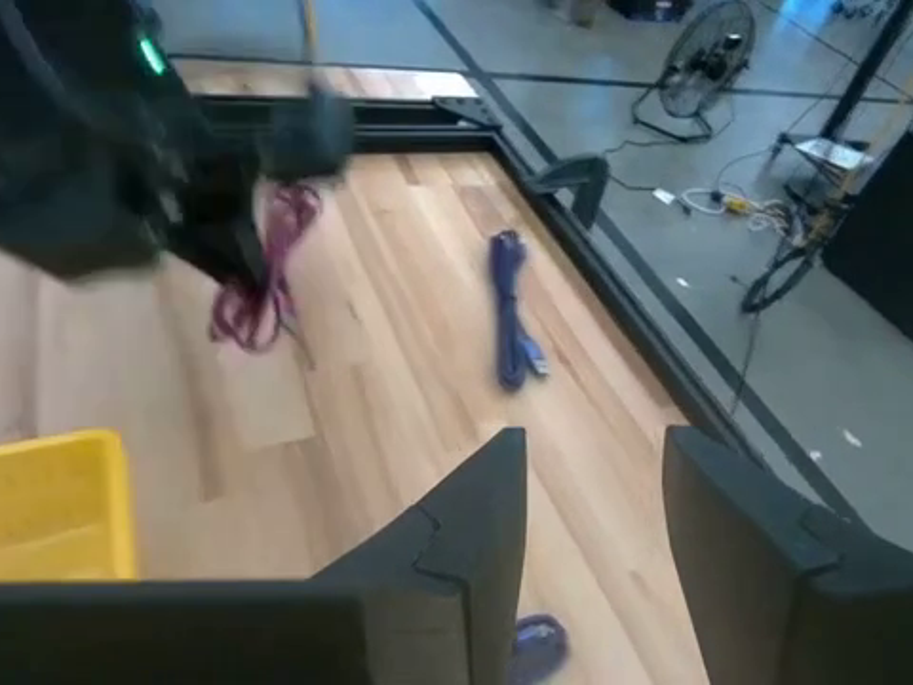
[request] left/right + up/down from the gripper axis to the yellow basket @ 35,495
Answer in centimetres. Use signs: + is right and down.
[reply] (-22.8, 9.6)
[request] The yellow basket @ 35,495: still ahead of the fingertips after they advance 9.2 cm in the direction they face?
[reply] Yes.
